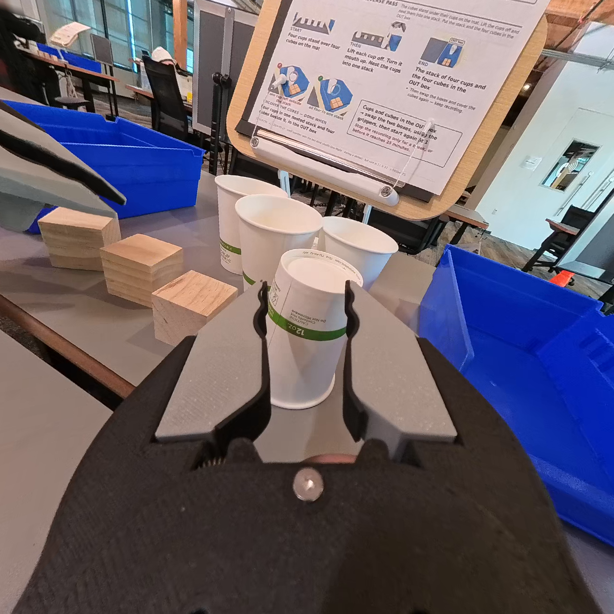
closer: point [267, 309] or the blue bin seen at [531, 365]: point [267, 309]
